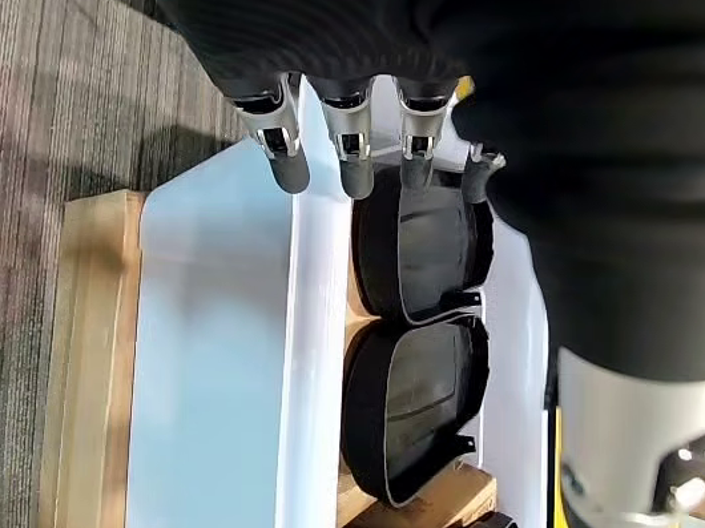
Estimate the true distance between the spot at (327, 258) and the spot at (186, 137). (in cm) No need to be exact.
51

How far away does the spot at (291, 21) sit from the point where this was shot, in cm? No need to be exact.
7

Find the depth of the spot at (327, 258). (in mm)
205

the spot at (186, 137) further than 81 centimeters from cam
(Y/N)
N

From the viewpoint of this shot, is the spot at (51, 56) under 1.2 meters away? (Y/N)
Y

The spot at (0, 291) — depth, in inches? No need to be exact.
19

